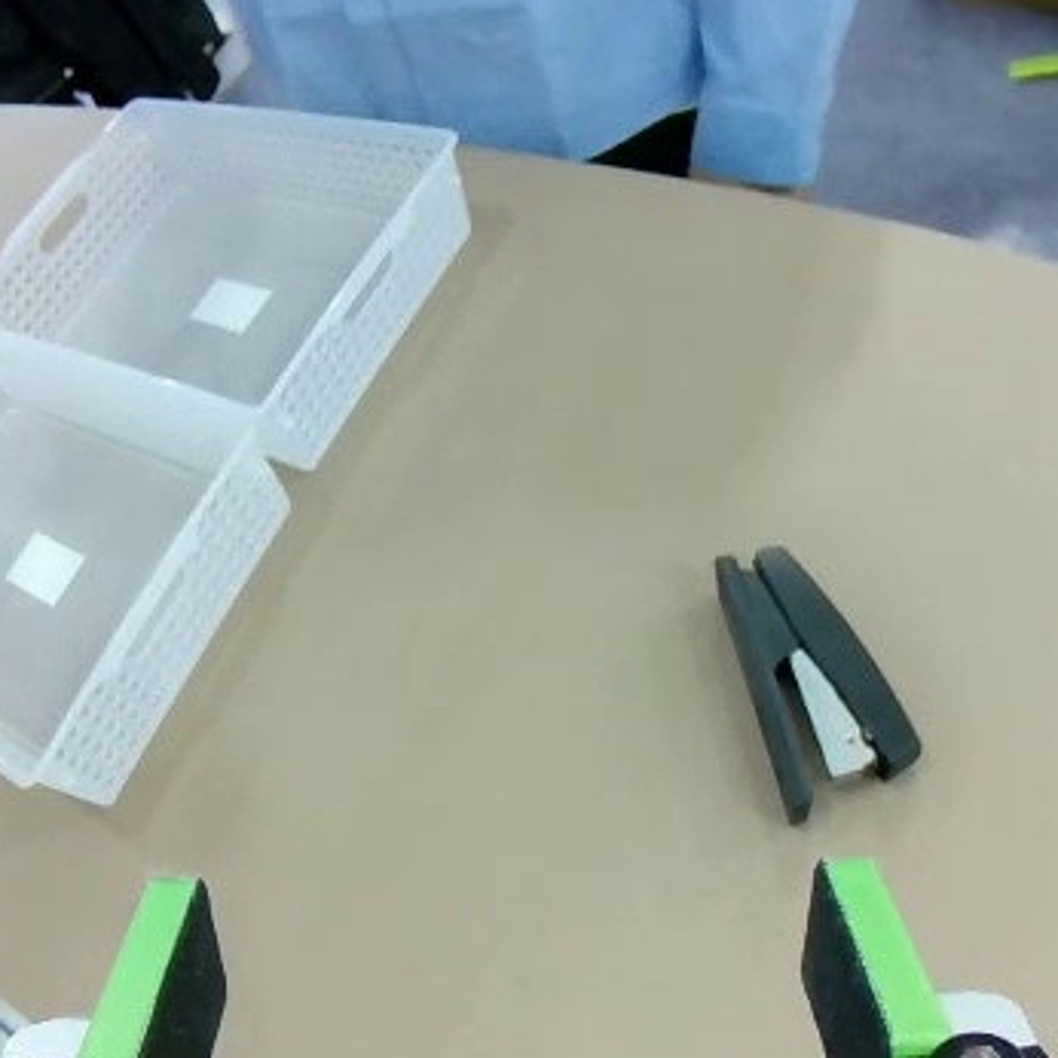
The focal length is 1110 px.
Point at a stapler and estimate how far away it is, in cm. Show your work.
Location: (790, 637)
Endpoints: (749, 693), (869, 656)
Span in pixels = √((869 − 749)² + (693 − 656)²) = 126 px
Real span ≈ 5.4 cm
Distance from the camera = focal length × real span ÷ span in pixels = 1110 × 5.4 ÷ 126 = 47.6 cm
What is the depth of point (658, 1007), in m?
0.435
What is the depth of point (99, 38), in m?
2.008
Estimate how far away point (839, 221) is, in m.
0.595
